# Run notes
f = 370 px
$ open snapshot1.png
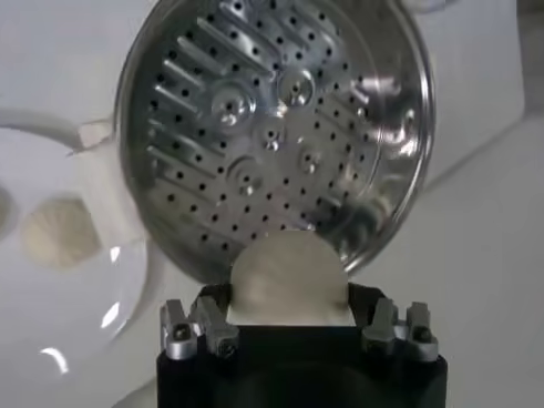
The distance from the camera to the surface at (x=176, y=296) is 20.5 inches.
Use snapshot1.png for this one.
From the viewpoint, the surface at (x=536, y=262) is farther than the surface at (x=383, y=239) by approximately 3.8 inches.
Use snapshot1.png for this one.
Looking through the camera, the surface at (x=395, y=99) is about 15.4 inches away.
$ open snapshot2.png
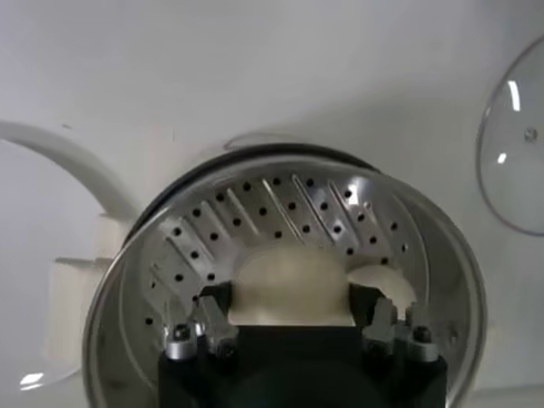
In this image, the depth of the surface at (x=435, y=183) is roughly 19.2 inches.
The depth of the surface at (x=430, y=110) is 18.1 inches.
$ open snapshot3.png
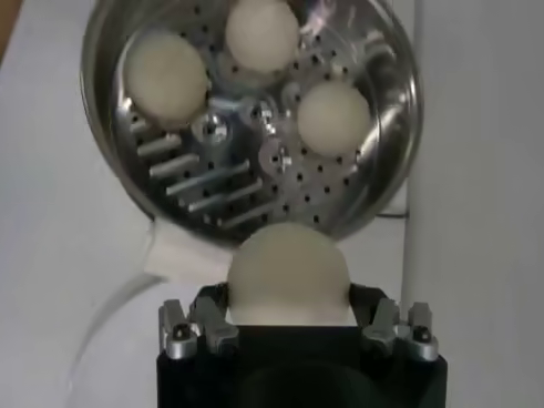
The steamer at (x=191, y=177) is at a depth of 13.8 inches.
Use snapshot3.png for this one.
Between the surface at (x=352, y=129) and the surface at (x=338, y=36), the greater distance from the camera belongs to the surface at (x=338, y=36).
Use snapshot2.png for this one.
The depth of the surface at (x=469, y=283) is 10.6 inches.
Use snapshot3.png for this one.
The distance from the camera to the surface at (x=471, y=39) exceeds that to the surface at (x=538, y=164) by 5.0 inches.
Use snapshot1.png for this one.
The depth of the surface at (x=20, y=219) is 16.5 inches.
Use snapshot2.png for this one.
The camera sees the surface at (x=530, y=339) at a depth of 23.3 inches.
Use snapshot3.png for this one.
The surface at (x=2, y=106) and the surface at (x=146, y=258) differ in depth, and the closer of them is the surface at (x=146, y=258).
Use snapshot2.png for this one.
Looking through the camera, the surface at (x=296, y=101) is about 16.9 inches away.
